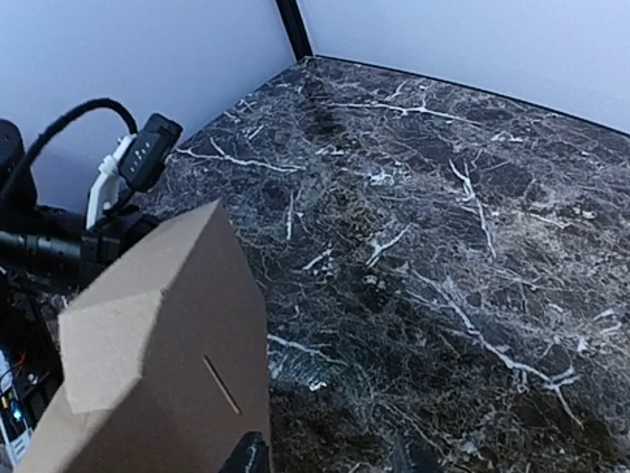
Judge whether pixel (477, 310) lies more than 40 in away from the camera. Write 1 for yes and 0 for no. 0
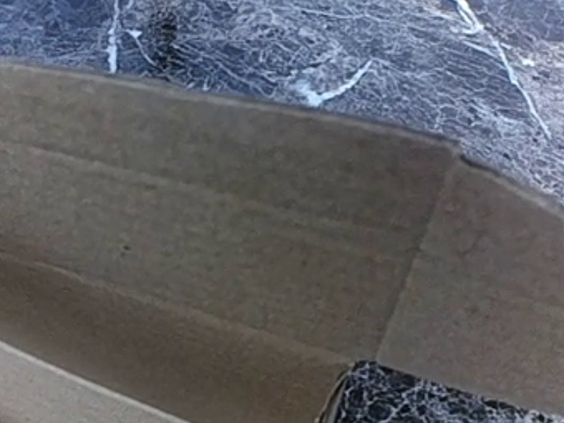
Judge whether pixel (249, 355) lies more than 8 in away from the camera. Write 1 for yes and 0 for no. 0
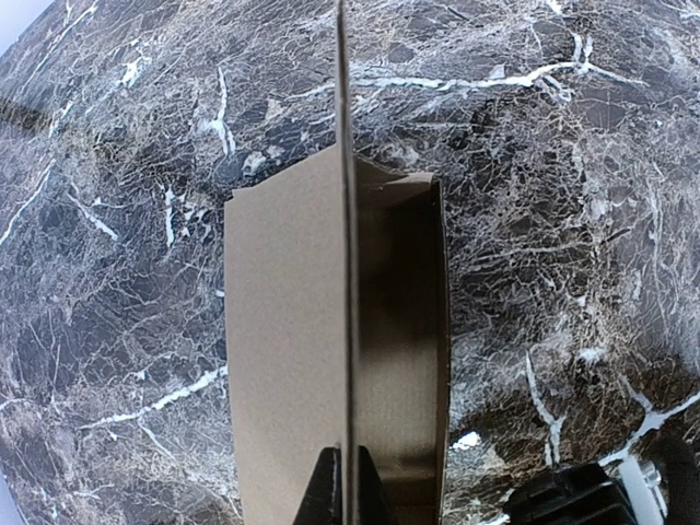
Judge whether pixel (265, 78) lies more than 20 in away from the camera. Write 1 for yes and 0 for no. 0
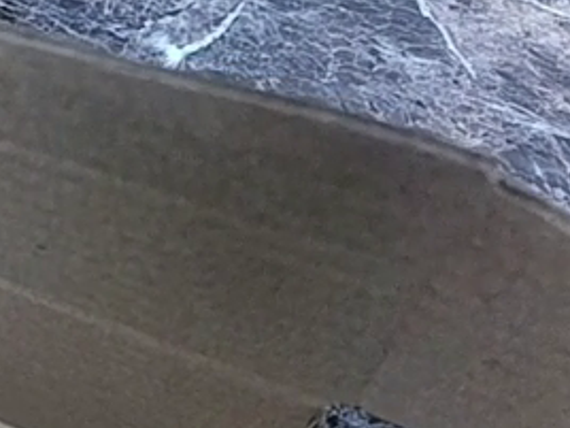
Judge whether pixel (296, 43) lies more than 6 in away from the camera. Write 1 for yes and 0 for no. 1
